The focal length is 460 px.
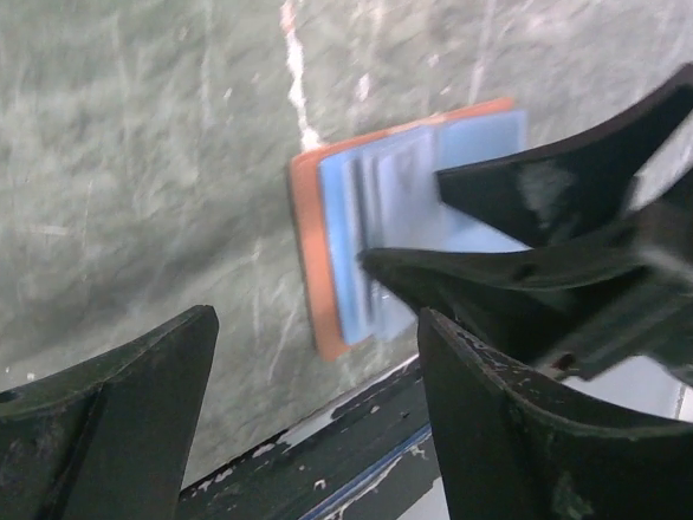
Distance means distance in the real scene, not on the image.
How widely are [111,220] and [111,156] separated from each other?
2.2 cm

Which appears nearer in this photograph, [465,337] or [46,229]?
[465,337]

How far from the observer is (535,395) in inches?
3.29

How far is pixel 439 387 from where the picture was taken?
0.398ft

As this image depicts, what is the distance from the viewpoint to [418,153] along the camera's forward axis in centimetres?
23.1

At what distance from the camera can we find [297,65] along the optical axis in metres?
0.188

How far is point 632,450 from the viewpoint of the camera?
0.163 feet

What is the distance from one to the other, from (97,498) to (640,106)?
0.212 metres

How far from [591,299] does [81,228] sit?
0.538ft

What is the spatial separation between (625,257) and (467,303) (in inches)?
2.80

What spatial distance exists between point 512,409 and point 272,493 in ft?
0.651

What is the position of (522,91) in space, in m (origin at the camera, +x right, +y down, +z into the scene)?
(0.109, -0.105, 0.290)

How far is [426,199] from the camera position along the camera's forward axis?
24.1 cm

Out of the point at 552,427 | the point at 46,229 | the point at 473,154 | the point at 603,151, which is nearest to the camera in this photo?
the point at 552,427

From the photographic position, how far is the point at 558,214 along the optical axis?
8.55 inches

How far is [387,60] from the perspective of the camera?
217 mm

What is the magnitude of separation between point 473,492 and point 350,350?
15.6cm

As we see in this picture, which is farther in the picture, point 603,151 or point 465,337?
point 603,151

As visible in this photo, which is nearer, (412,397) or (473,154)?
(473,154)

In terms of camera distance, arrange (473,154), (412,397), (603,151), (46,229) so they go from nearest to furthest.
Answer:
(46,229)
(603,151)
(473,154)
(412,397)

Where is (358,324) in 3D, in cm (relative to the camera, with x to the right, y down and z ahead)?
(0.6, 3.4, 24.2)

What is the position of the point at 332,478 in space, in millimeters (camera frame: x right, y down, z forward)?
(-8, 126, 265)

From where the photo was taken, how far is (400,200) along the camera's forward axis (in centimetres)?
22.9
